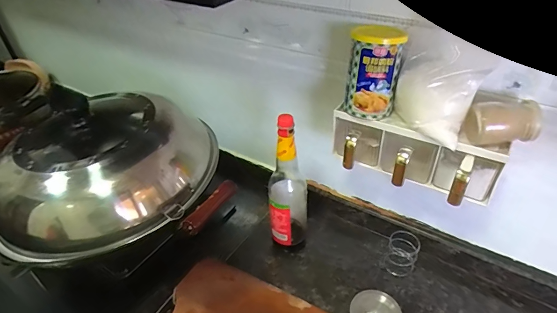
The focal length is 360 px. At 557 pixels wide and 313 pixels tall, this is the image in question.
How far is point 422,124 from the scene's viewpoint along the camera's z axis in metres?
0.47

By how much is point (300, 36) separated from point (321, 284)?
442 millimetres

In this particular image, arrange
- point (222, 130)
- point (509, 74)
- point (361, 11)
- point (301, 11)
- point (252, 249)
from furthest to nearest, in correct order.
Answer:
point (222, 130) → point (252, 249) → point (301, 11) → point (361, 11) → point (509, 74)

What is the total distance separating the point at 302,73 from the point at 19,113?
58.8 centimetres

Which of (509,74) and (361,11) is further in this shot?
(361,11)

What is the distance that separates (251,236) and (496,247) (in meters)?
0.45

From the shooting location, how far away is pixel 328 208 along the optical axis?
77.0 centimetres

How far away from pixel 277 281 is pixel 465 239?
1.146 feet

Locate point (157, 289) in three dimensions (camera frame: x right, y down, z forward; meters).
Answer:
(-0.217, 0.240, 0.644)

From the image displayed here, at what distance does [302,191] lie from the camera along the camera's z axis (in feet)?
2.09

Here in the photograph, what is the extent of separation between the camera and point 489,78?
48.2 cm

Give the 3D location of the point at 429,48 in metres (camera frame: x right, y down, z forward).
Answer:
(0.202, -0.144, 0.477)

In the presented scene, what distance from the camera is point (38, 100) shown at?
0.79m

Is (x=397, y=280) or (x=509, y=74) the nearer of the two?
(x=509, y=74)

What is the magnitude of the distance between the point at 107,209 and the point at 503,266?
0.66 meters

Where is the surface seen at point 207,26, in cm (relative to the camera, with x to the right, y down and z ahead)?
(-15.1, -27.7, 76.5)

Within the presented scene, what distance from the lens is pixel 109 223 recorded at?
538 millimetres

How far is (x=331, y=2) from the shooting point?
54.6 cm

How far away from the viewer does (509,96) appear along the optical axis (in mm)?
486

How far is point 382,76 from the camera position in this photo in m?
0.49

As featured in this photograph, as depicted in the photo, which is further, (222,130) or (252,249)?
(222,130)

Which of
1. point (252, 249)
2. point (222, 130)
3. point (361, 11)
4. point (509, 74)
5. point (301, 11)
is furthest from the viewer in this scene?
point (222, 130)

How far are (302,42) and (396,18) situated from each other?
0.17 m
